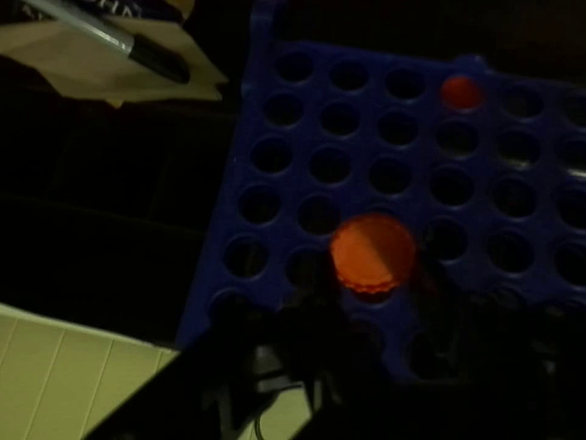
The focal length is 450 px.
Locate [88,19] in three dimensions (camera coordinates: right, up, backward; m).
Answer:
(-0.162, 0.158, -0.355)

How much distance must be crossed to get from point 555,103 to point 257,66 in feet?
0.571

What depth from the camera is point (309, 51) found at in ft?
0.901

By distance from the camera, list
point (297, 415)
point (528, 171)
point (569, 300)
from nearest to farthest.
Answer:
point (569, 300), point (528, 171), point (297, 415)

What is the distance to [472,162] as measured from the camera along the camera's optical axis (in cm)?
24.8

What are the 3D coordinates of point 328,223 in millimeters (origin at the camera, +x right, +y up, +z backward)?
(19, -2, -246)

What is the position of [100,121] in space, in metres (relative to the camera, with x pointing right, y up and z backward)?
(-0.232, 0.119, -0.542)

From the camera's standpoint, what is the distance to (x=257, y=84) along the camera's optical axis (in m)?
0.267

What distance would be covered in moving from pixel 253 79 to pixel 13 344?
27.31 inches

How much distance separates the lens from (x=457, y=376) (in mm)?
122

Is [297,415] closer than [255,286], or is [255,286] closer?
[255,286]

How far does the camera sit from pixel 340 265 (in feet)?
0.586

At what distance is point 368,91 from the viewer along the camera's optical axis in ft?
0.871

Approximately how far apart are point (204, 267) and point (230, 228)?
0.025 m

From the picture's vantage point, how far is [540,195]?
238 millimetres

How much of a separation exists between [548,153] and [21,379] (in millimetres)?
793

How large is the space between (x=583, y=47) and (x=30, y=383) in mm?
827

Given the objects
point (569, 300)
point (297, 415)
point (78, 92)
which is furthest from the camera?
point (297, 415)

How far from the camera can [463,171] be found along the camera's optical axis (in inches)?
9.67

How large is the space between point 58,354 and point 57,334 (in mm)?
33

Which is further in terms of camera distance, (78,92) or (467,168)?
(78,92)

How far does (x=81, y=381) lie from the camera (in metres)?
0.706

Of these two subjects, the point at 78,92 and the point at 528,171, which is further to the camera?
the point at 78,92
